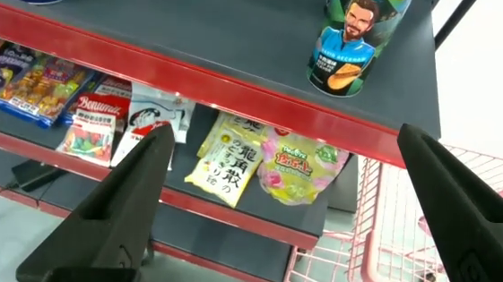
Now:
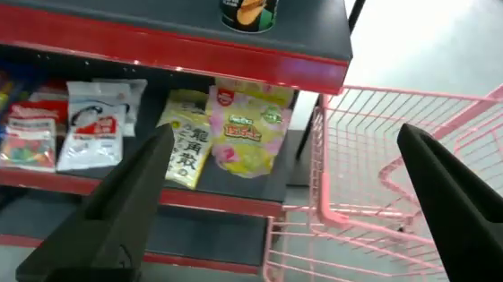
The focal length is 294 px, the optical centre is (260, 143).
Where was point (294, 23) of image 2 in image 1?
[383, 90]
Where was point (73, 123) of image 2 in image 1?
[132, 123]
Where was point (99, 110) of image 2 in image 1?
[157, 113]
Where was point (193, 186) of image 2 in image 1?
[233, 204]
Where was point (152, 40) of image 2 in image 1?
[236, 90]
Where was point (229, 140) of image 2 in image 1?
[278, 167]
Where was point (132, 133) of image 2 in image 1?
[183, 141]
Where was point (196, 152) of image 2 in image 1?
[242, 171]
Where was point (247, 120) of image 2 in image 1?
[300, 153]
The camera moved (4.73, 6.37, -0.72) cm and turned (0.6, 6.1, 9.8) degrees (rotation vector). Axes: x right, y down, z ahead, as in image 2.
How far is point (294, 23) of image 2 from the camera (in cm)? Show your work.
Same point in image 1: (383, 90)
Lens distortion: small
Corrected for the turn = (383, 90) rotated by (-0.6, -6.1, -9.8) degrees = (338, 78)
Shift in y = 78 − 23 = 55 px
Pixels from centre = 78 − 143 = -65 px
Depth = (focal length × move down − pixels from centre × move ahead) ÷ shift = (294 × 6.37 − (-65) × (-0.72)) ÷ 55 = (1872.78 − 46.8) ÷ 55 = 1825.98 ÷ 55 = 33.2 cm
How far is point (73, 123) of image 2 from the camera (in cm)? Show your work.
Same point in image 1: (132, 123)
Lens distortion: small
Corrected for the turn = (132, 123) rotated by (-0.6, -6.1, -9.8) degrees = (92, 151)
Shift in y = 151 − 123 = 28 px
Pixels from centre = 151 − 143 = 8 px
Depth = (focal length × move down − pixels from centre × move ahead) ÷ shift = (294 × 6.37 − 8 × (-0.72)) ÷ 28 = (1872.78 − (-5.76)) ÷ 28 = 1878.54 ÷ 28 = 67.1 cm
